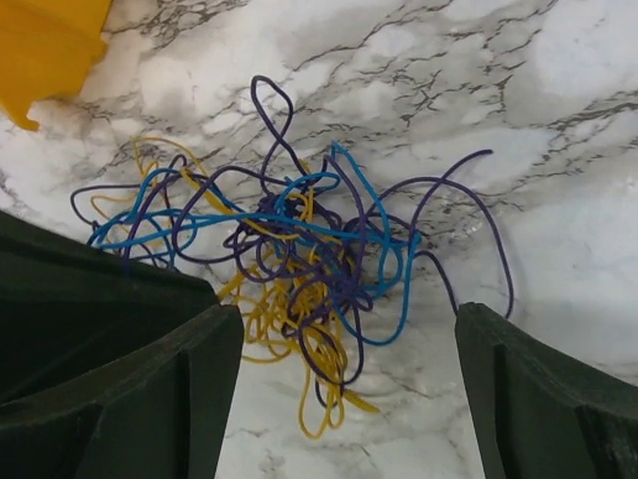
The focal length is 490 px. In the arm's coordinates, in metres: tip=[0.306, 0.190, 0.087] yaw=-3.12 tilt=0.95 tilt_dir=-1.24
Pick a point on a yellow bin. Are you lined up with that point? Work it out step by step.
Yellow bin: at (38, 4)
Where the gripper would land, going straight down: (416, 297)
Offset right in the image: about -0.174 m
Offset up in the image: about 0.142 m
Image right, in the arm's axes = (cos(yaw), sin(yaw)) = (cos(-3.12), sin(-3.12)) = (-1.000, -0.022)
Image up, in the arm's axes = (-sin(yaw), cos(yaw)) = (0.022, -1.000)
Move = offset right * image right + offset up * image up = -0.174 * (-1.000, -0.022) + 0.142 * (0.022, -1.000) = (0.177, -0.138) m
New position = tip + move = (0.306, 0.190) + (0.177, -0.138) = (0.483, 0.052) m
Distance to move = sqrt(0.177^2 + (-0.138)^2) = 0.224 m
Lined up (within 0.02 m)? 0.224 >= 0.02, so no
